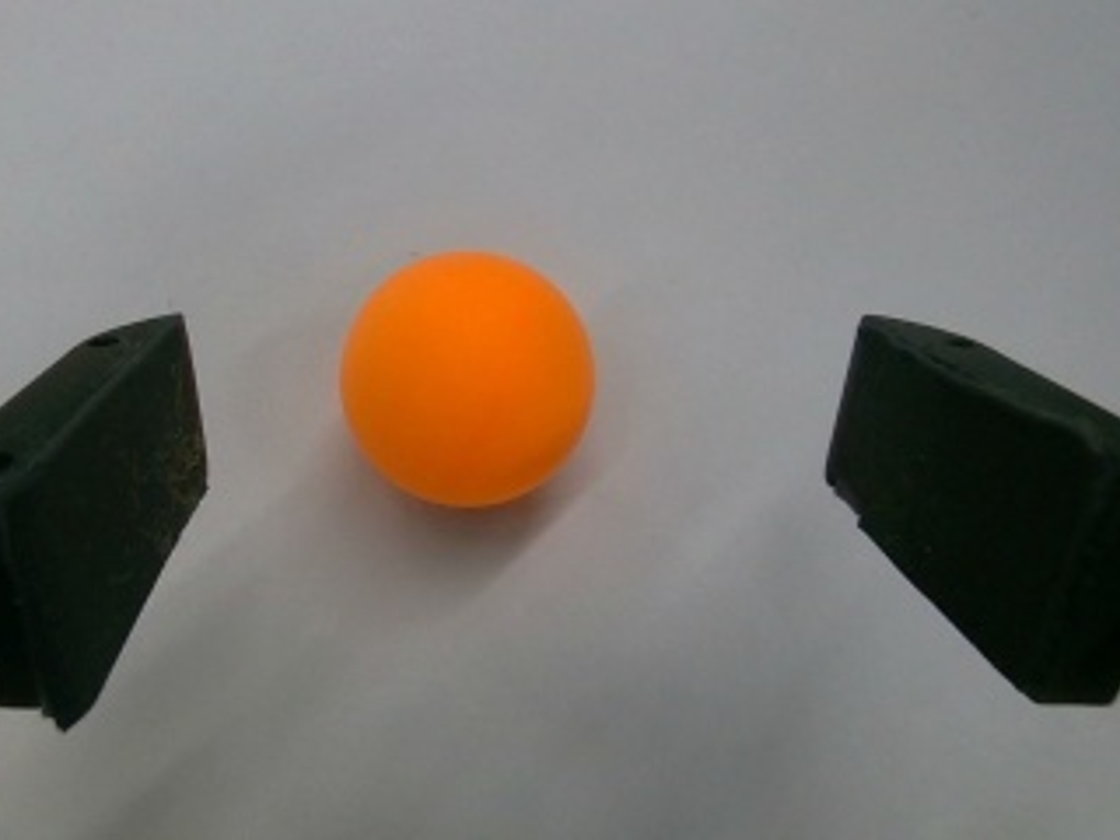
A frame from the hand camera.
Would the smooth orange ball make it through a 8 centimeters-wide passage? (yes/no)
yes
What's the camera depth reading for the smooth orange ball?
10.6 centimeters
